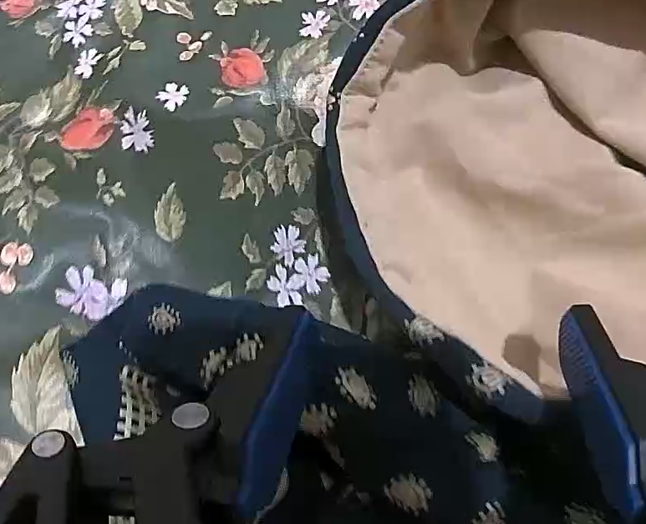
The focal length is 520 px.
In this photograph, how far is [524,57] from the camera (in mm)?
142

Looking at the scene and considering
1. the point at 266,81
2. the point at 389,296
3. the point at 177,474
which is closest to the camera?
the point at 177,474

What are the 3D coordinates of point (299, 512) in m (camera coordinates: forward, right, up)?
(0.132, -0.010, -0.070)

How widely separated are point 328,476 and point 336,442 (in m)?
0.014

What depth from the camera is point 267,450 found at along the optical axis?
0.278 feet

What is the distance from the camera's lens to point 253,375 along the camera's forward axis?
0.095 metres

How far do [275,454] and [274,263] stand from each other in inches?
3.79

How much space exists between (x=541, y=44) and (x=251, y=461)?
137 mm

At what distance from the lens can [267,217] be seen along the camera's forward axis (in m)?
0.174

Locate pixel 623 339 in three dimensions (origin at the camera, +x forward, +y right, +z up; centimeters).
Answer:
(13.2, 8.6, -2.6)

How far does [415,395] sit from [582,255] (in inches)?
2.63

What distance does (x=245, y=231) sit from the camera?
0.575 ft

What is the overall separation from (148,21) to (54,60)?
1.72 inches

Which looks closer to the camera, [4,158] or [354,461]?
[354,461]

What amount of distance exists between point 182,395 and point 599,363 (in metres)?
0.110

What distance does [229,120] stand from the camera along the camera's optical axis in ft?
0.555

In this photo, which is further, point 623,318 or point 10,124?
point 10,124

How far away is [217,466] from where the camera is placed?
0.078 meters

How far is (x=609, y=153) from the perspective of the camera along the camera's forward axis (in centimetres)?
14.0

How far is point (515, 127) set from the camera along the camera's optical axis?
143 mm

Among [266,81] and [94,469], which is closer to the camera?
[94,469]

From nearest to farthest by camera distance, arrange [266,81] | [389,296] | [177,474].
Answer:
[177,474], [389,296], [266,81]

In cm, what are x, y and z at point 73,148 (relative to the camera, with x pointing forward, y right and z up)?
(17.2, -9.5, 3.7)
